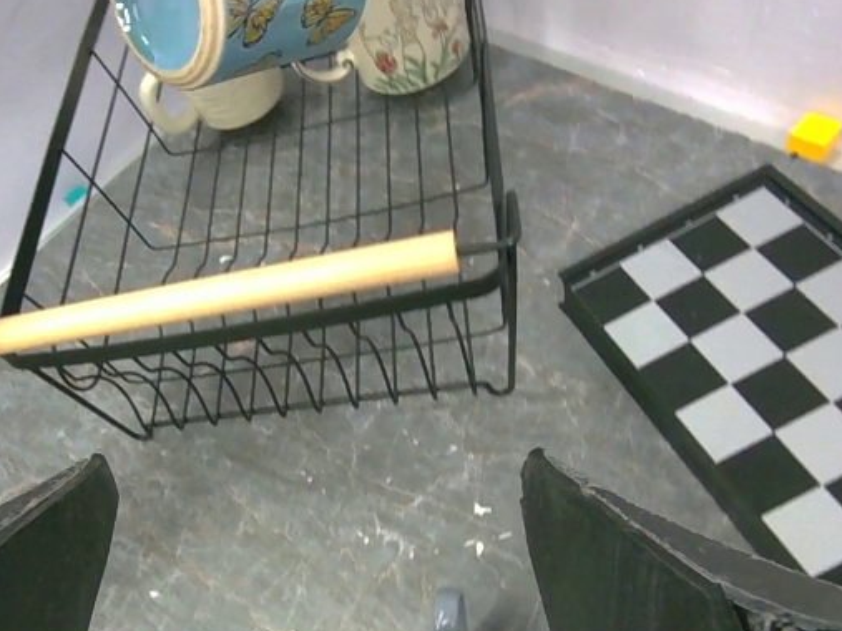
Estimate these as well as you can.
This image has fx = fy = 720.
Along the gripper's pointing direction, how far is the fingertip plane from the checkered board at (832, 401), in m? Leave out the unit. 0.160
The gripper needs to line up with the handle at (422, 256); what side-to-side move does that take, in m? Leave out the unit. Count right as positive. 0.044
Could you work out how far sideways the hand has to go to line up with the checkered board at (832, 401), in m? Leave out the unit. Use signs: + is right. 0.280
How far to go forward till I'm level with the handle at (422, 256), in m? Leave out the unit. 0.158
